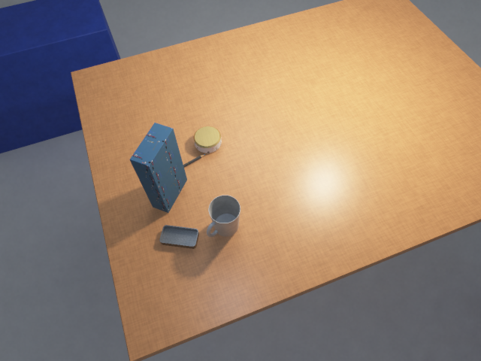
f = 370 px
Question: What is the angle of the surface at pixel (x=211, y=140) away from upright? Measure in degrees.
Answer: 89

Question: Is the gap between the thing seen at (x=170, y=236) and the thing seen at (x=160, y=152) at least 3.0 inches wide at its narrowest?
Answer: no

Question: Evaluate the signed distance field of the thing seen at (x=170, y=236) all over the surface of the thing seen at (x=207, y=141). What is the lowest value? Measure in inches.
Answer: 10.1

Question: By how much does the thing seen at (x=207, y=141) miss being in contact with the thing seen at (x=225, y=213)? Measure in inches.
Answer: 8.4

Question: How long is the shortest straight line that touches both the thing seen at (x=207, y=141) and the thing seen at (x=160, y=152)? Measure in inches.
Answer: 4.1

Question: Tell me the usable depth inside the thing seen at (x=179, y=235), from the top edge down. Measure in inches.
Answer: 0.6

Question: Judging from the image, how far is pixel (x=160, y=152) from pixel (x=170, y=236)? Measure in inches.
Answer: 10.0

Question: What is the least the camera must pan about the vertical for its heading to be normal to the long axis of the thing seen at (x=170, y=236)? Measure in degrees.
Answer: 8

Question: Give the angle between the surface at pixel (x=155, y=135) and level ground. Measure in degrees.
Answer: 0

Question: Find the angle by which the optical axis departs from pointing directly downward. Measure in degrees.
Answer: 31

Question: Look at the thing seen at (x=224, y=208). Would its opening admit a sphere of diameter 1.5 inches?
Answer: yes

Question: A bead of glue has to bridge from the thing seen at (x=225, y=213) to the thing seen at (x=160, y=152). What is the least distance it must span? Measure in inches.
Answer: 5.0

